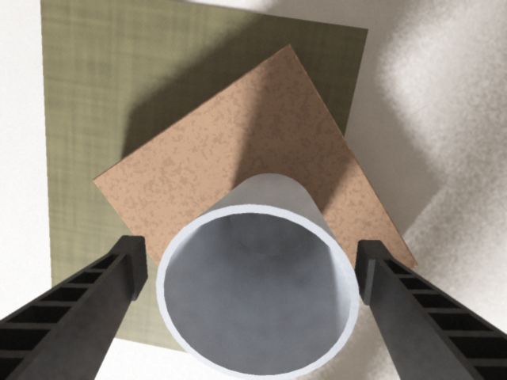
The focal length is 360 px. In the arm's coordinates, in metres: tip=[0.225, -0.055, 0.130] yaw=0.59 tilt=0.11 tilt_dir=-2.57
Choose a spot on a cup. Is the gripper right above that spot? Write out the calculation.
Cup: pixel (259, 283)
Where the gripper would land: (264, 205)
Gap right in the image ≈ 0.000 m
Gap up in the image ≈ -0.036 m
Image right, in the arm's axes = (cos(yaw), sin(yaw)) = (cos(0.59), sin(0.59)) = (0.831, 0.556)
Image up, in the arm's axes = (-sin(yaw), cos(yaw)) = (-0.556, 0.831)
Move = gap right * image right + gap up * image up = 0.000 * (0.831, 0.556) + (-0.036) * (-0.556, 0.831) = (0.020, -0.030) m
New position = tip + move = (0.225, -0.055) + (0.020, -0.030) = (0.245, -0.085) m
Length of the move = sqrt(0.020^2 + (-0.030)^2) = 0.036 m
Lined up (within 0.02 m)? 0.036 >= 0.02, so no
